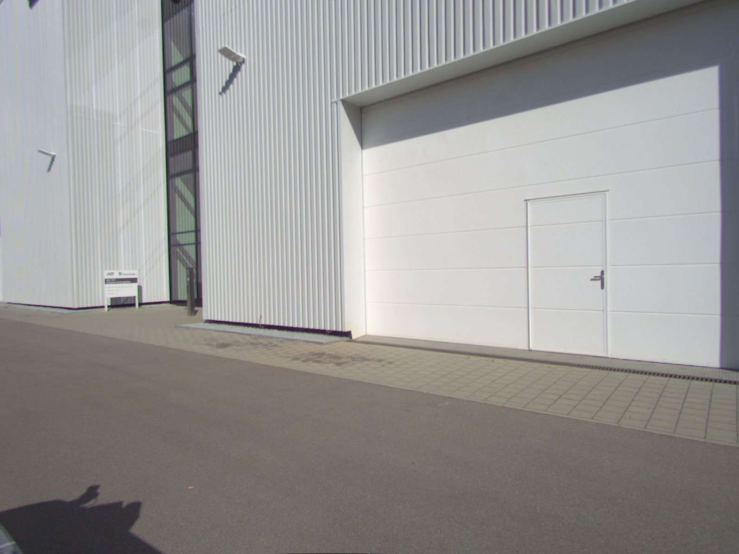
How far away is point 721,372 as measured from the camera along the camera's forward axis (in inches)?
232

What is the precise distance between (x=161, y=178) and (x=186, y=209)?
166 centimetres

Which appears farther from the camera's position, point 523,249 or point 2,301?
point 2,301

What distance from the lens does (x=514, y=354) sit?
7339mm

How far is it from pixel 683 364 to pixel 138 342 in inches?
365

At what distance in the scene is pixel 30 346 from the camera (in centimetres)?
909

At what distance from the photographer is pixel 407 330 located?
8562 millimetres

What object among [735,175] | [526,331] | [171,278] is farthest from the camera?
[171,278]

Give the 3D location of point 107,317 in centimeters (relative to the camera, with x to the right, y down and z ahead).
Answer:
(-878, 133, 1481)

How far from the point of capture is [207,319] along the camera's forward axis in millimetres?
13705

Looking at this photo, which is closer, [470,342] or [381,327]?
[470,342]

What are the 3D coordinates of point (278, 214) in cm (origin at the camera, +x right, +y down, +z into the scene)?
(-192, -127, 955)

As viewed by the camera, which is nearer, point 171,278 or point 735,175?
point 735,175

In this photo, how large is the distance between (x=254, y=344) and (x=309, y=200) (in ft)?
9.53

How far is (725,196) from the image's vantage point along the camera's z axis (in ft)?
19.2

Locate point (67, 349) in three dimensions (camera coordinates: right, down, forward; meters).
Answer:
(-5.88, 1.38, 8.56)

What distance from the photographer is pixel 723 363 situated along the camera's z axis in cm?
591

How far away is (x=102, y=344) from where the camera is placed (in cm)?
917

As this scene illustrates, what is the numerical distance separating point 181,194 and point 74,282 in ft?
19.1

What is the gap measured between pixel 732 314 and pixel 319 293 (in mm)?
6105

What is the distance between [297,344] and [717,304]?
6076mm

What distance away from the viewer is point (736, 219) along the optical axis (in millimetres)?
5794

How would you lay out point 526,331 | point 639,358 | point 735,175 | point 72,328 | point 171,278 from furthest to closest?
point 171,278 → point 72,328 → point 526,331 → point 639,358 → point 735,175
